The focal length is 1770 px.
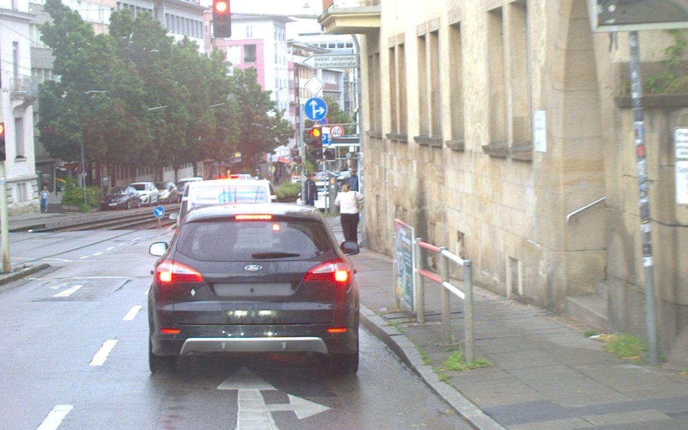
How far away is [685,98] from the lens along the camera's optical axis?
14434 millimetres

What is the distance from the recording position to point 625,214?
637 inches

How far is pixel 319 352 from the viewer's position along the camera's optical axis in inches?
560

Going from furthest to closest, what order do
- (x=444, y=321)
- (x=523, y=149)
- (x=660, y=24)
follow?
(x=523, y=149)
(x=444, y=321)
(x=660, y=24)

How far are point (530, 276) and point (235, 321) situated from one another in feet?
27.8

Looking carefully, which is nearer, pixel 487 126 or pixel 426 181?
pixel 487 126

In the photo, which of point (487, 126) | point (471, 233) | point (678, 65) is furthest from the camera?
point (471, 233)

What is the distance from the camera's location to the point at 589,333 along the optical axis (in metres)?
17.4

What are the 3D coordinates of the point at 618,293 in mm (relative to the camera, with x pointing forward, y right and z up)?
(18538, 2882, -817)

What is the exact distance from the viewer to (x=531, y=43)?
21381 mm

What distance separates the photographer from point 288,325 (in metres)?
14.1

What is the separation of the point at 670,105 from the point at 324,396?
367 centimetres

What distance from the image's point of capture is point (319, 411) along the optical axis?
13.9 metres

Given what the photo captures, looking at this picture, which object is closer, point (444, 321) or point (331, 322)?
point (331, 322)

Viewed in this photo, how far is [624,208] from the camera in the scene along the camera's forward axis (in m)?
16.1

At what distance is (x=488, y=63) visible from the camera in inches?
963

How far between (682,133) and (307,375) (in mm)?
3540

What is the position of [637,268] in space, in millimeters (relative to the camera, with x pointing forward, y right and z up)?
(15715, 2610, -473)

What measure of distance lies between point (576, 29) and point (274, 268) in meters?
5.58

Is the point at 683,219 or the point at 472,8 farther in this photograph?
the point at 472,8

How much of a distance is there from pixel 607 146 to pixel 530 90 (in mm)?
2734

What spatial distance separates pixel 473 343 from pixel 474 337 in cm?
82

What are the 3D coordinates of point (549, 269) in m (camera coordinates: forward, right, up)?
(20.22, 2.36, -0.62)
